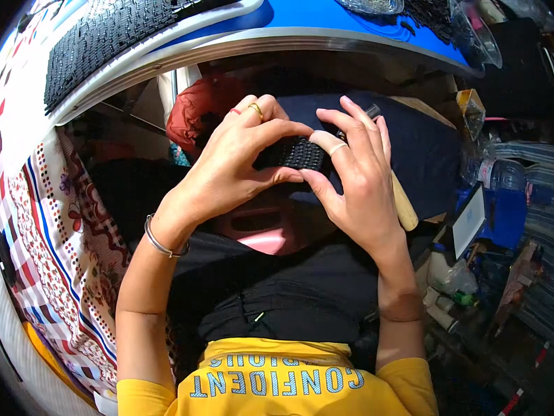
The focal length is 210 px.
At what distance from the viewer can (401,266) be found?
217mm

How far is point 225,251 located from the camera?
437 mm

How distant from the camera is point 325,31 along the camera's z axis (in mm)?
139

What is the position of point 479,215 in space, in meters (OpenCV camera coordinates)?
(0.940, 0.036, 0.657)

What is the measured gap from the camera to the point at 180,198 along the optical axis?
180mm

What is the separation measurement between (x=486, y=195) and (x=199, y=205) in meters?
1.144

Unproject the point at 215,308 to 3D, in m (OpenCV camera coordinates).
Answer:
(-0.116, 0.186, 0.356)

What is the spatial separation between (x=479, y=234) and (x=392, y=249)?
1.014 meters

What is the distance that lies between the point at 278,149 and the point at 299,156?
2.3 centimetres

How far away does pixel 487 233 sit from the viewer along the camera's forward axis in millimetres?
715

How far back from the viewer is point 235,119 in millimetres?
174

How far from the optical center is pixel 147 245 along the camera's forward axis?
0.200 metres

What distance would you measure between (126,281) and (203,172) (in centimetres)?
18.2

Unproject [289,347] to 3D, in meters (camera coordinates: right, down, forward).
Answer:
(0.016, 0.206, 0.266)

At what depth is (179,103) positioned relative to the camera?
19.09 inches

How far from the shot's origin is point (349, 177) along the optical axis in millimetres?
177
